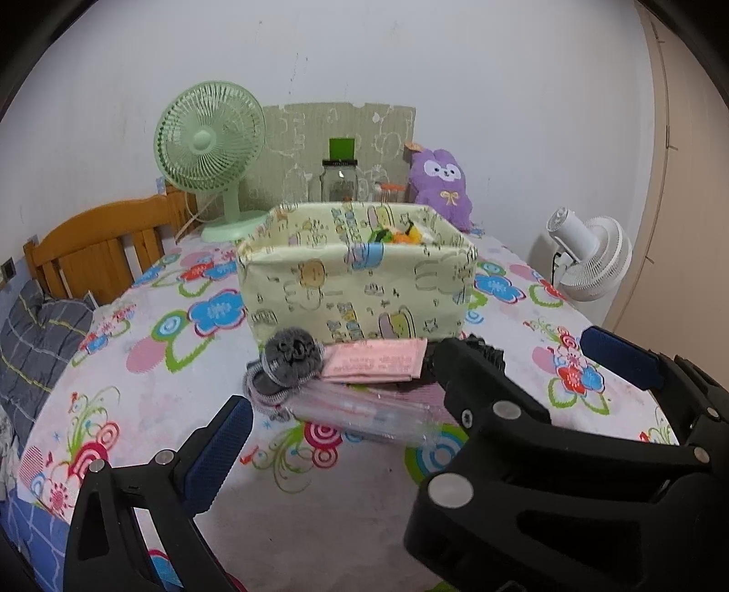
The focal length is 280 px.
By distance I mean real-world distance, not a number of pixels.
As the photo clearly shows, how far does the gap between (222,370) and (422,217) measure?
0.946 ft

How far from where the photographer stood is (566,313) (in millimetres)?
326

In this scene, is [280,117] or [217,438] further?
[280,117]

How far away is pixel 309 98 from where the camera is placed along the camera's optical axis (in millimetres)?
500

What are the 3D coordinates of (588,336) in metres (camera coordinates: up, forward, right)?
(-0.010, 0.125, 0.128)

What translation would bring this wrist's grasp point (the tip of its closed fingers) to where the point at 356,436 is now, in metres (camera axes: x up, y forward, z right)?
(-0.048, 0.056, -0.008)

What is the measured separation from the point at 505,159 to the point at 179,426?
2.887 ft

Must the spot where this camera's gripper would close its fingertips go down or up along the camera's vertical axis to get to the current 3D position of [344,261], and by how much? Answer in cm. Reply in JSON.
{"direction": "up", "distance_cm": 7.7}

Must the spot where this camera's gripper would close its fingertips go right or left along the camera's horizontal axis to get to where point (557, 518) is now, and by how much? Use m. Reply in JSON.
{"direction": "right", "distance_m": 0.036}

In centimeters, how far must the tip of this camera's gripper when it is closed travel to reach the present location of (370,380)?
7.8

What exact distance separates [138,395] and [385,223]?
337mm

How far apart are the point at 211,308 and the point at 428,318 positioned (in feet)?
0.829

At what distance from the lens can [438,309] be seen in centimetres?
24.1

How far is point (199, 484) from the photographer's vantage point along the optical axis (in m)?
0.062

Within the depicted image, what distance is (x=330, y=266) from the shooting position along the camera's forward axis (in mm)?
206

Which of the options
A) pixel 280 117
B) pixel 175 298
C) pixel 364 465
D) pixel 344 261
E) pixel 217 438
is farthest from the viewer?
pixel 280 117

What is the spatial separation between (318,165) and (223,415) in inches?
26.03

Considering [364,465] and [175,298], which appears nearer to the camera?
[364,465]

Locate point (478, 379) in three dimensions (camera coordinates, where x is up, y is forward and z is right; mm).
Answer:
(-18, 78, 33)

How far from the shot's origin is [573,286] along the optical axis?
0.636m

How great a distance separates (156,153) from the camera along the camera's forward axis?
337mm

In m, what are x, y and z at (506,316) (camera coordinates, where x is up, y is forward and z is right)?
(0.002, 0.311, 0.169)

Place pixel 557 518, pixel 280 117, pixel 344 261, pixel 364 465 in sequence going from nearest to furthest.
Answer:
pixel 557 518
pixel 364 465
pixel 344 261
pixel 280 117

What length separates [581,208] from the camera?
0.723m

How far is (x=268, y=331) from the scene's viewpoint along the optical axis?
23.7 centimetres

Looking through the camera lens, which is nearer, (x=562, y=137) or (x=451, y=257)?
(x=451, y=257)

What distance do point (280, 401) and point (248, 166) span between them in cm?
43.5
